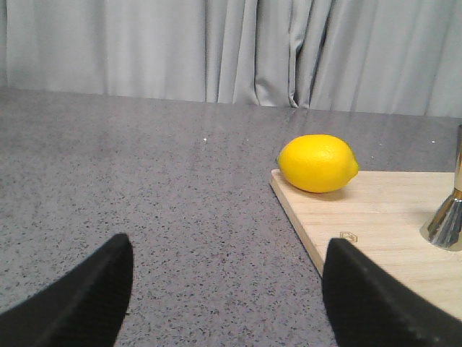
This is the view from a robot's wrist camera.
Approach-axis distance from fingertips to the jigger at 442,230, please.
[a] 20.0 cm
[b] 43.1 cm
[a] 20.0 cm
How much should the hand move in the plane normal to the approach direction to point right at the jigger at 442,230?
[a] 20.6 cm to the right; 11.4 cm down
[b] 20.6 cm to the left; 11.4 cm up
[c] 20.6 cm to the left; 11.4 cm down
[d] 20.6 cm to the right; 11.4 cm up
[a] 20.6 cm to the right; 11.4 cm down
